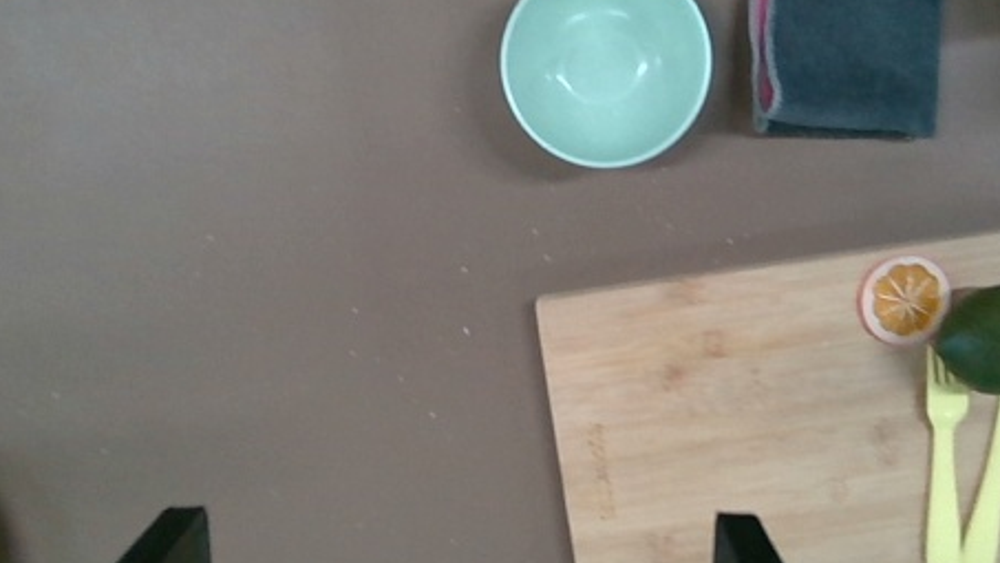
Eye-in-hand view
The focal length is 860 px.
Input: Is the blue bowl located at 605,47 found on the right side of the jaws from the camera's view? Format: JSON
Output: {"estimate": true}
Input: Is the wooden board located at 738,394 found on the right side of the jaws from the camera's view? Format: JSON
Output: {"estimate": true}
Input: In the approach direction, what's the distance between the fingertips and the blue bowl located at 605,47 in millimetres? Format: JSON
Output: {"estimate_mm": 377}
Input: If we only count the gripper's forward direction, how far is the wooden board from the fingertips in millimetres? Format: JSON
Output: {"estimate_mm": 381}
